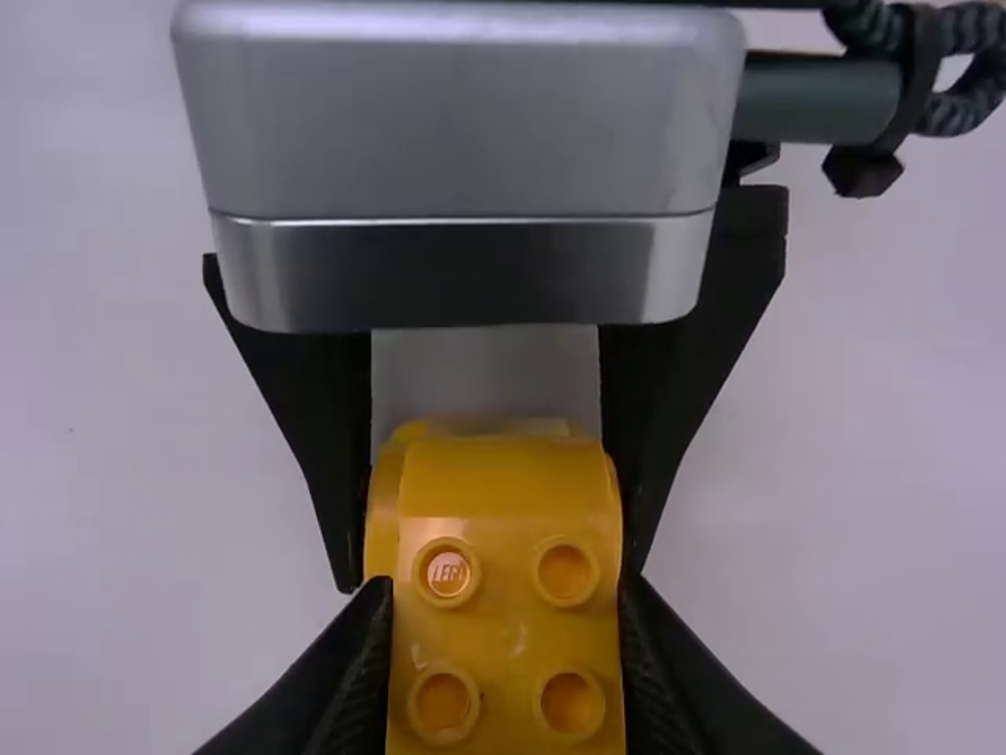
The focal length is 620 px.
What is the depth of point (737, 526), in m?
0.166
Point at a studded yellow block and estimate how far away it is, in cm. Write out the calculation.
Location: (494, 518)
Opposite edges: (395, 588), (615, 586)
Size in pixels = √((615 − 395)² + (588 − 586)²) = 220 px
True size ≈ 3.0 cm
Distance = focal length × true size ÷ size in pixels = 620 × 3.0 ÷ 220 = 8.5 cm
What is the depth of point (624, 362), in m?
0.124
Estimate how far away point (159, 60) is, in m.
0.233
